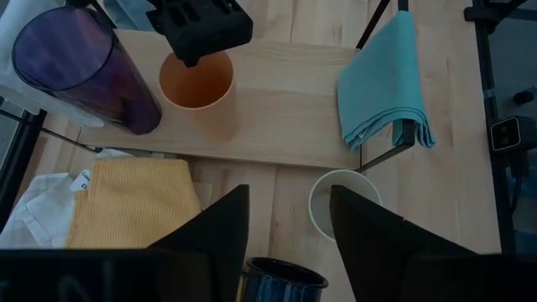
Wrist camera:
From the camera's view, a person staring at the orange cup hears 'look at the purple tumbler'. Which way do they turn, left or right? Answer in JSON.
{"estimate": "left"}
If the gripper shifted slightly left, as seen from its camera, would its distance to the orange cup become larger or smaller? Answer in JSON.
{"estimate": "smaller"}
